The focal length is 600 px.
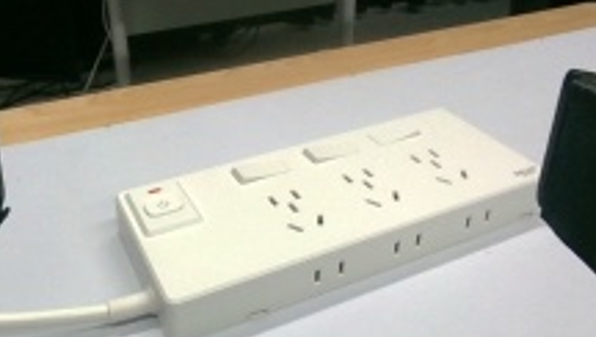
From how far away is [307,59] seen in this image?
1.907ft

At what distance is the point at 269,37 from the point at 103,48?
0.768 meters

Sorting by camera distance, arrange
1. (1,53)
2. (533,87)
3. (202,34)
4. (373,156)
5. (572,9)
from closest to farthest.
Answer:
(373,156)
(533,87)
(572,9)
(1,53)
(202,34)

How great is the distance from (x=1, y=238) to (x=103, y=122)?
0.558 feet

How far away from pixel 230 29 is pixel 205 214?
7.660 ft

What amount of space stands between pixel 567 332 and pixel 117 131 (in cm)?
29.5

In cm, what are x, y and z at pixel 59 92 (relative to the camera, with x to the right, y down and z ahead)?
(-82.0, -25.9, 196.3)

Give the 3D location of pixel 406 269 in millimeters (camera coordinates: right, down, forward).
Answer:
(52, 49, 307)

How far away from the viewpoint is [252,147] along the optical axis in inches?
15.75

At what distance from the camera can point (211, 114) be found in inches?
17.31

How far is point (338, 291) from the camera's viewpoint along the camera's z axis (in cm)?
29.2

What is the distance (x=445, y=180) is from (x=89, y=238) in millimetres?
193

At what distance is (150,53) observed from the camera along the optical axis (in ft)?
7.627

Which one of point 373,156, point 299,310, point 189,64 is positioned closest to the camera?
point 299,310

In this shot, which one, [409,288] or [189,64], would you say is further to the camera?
[189,64]

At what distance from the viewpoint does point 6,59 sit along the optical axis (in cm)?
193.3

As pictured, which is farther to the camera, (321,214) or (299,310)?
(321,214)

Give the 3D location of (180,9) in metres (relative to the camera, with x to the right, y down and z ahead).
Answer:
(-0.387, -0.521, 1.906)

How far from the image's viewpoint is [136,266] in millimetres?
288

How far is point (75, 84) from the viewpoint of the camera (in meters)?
1.985

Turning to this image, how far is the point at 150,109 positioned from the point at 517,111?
0.928 feet

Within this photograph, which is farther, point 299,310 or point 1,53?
point 1,53

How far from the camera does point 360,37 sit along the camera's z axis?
2.495 m
